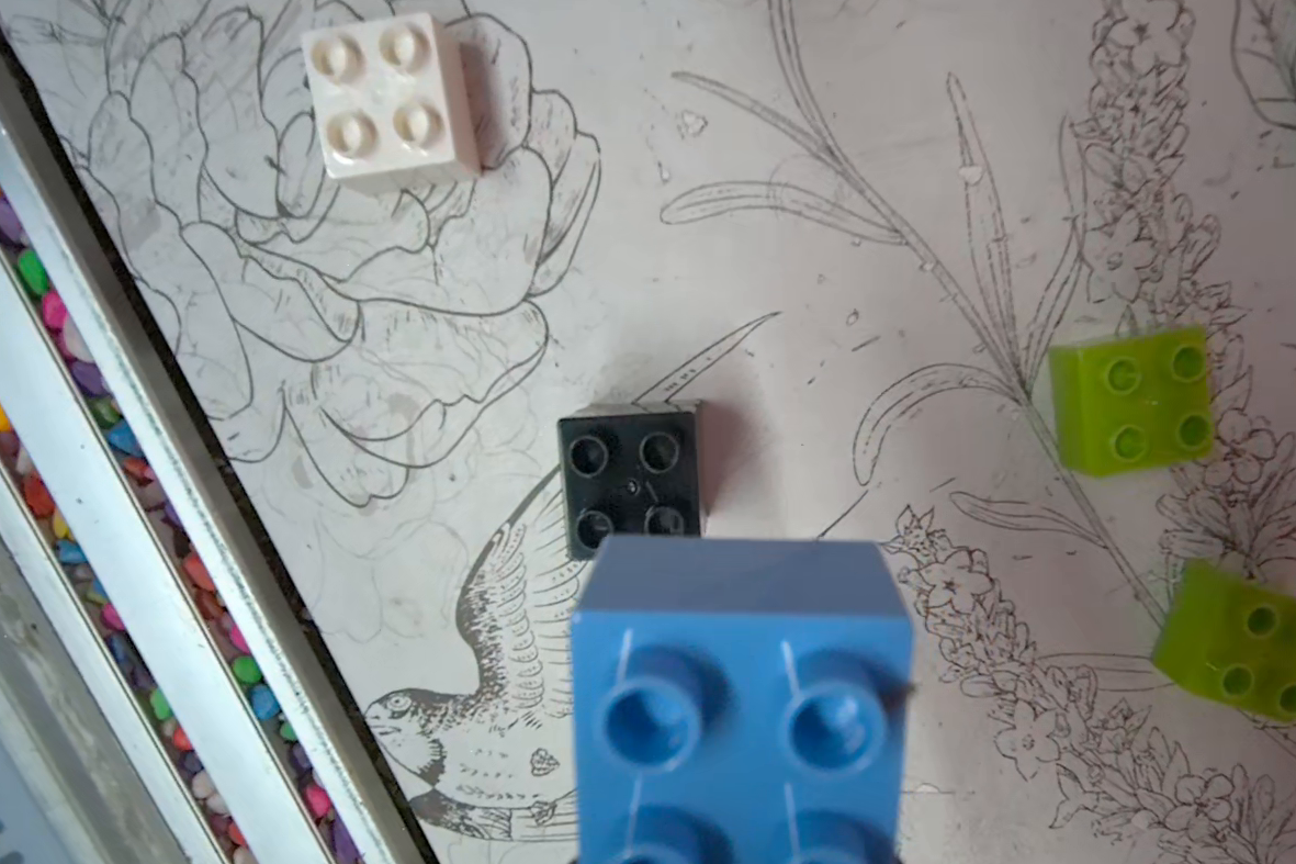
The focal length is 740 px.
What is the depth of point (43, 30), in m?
0.190
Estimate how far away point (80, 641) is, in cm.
21.5
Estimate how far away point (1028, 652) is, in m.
0.217
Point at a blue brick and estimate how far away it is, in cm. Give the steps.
Location: (739, 646)
Edge pixels: (581, 844), (892, 844)
Apparent size = 892 - 581 = 311 px
True size: about 3.0 cm
Distance from the camera = focal length * true size / apparent size = 740 * 3.0 / 311 = 7.1 cm
